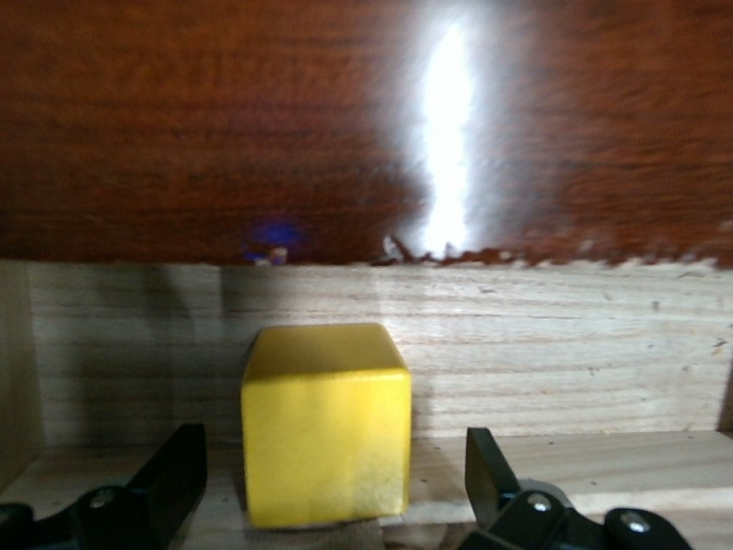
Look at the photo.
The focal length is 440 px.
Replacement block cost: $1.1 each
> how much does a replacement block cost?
$1.1 each
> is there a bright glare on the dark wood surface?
Yes, there's a bright glare on the dark wood.
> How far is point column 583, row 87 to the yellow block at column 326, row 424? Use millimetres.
About 105 millimetres
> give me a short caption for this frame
Gripper at a block in a wooden drawer
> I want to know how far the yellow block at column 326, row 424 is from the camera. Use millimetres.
About 128 millimetres
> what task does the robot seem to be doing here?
Picking a block from a drawer
